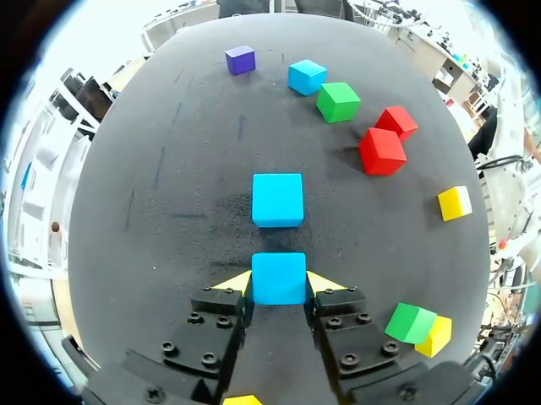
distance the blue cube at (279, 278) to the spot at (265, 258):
0.014 m
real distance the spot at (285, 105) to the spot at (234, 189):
0.104 m
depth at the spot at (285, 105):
0.164 m
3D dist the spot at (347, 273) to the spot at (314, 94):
0.187 m
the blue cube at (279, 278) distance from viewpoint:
0.092 m
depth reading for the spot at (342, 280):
0.120 m
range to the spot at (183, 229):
0.130 m
